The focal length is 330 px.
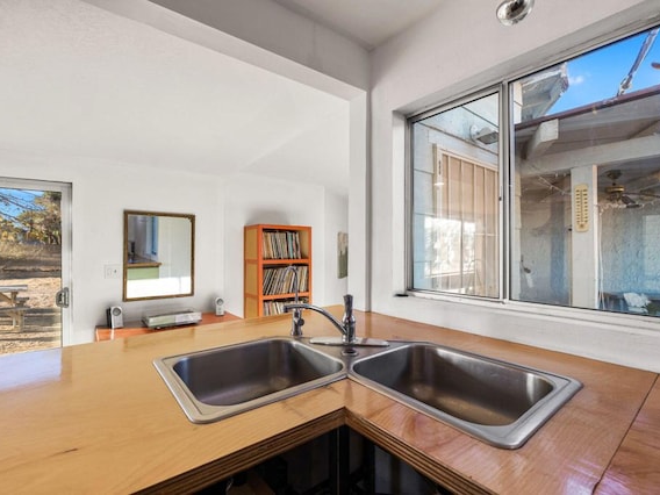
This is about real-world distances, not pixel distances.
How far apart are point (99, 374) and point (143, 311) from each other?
8.50 ft

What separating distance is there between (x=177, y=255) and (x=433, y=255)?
2.67 metres

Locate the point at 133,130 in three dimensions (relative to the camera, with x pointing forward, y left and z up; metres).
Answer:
(2.22, 1.35, 0.80)

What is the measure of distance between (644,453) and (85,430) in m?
0.96

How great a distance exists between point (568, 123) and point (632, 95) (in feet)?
0.58

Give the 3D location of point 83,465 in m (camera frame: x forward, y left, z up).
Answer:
(0.49, 0.38, -0.33)

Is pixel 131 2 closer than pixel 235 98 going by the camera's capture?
Yes

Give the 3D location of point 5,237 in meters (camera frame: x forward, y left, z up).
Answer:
(2.54, 2.61, 0.08)

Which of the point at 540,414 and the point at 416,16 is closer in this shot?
the point at 540,414

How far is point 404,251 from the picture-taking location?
1659 millimetres

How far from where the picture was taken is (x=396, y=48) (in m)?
1.59

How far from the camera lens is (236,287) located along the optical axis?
145 inches

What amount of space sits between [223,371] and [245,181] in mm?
2896

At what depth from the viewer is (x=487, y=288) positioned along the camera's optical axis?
1442 mm

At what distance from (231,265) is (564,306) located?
10.1ft

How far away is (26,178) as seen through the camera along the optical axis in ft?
8.50

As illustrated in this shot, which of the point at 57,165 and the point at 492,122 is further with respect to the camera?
the point at 57,165

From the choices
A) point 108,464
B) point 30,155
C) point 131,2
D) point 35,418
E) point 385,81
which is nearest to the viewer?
point 108,464

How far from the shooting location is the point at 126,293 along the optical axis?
303 cm

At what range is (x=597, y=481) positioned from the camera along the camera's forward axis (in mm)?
502

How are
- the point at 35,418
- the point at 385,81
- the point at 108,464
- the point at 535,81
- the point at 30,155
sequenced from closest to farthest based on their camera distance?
1. the point at 108,464
2. the point at 35,418
3. the point at 535,81
4. the point at 385,81
5. the point at 30,155

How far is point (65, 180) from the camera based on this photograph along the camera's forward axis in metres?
2.73

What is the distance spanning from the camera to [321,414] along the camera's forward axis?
2.21ft
